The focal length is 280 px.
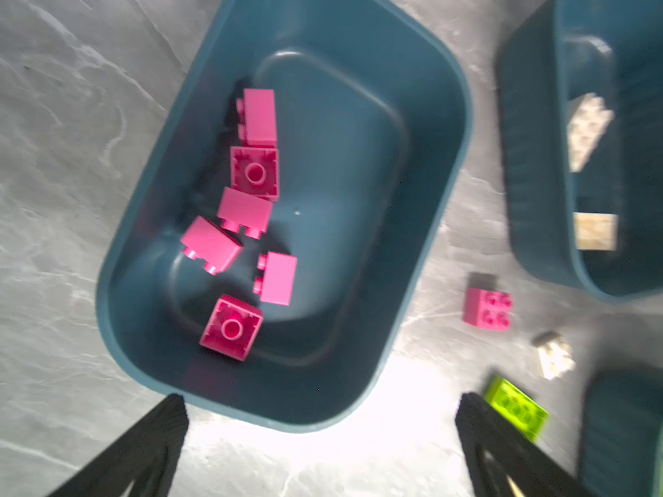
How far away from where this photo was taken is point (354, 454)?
239 millimetres

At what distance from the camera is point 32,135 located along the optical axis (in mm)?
182

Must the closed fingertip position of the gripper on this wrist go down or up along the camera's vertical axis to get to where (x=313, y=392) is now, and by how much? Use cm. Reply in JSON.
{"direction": "down", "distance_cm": 4.1}

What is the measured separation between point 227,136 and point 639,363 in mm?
482

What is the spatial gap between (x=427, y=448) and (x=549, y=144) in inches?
10.30

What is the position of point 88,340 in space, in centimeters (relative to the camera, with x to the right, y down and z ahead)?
(-17.0, 6.0, 19.1)

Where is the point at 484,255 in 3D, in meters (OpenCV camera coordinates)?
(0.145, 0.006, 0.268)

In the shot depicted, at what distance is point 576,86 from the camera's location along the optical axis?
286mm

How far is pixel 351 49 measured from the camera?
8.01 inches

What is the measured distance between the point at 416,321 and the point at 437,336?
0.085ft

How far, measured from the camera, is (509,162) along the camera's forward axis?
259 millimetres

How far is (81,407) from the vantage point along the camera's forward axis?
190 millimetres

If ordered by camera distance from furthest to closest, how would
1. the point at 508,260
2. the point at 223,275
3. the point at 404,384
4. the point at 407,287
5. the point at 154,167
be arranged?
the point at 508,260
the point at 404,384
the point at 223,275
the point at 407,287
the point at 154,167

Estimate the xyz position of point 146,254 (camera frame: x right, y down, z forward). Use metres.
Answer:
(-0.112, 0.003, 0.167)

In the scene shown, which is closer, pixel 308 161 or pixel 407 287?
pixel 407 287

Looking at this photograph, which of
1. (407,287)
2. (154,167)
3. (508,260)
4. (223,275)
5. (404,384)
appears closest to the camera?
(154,167)

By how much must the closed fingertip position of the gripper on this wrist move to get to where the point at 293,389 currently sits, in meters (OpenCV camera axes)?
(-0.024, 0.040, 0.099)

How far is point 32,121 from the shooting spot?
182 mm

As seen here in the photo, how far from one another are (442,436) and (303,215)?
0.754ft

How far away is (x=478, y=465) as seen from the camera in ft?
0.283

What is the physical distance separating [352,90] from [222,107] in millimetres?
104

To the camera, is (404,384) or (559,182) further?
(404,384)

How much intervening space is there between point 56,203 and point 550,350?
0.431m

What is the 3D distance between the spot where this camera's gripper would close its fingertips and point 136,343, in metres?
0.119

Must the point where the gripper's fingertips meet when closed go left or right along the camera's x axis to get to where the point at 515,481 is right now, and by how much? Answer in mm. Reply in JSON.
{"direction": "right", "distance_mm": 52}

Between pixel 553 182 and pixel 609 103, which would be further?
pixel 609 103

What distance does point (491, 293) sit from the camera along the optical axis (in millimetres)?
247
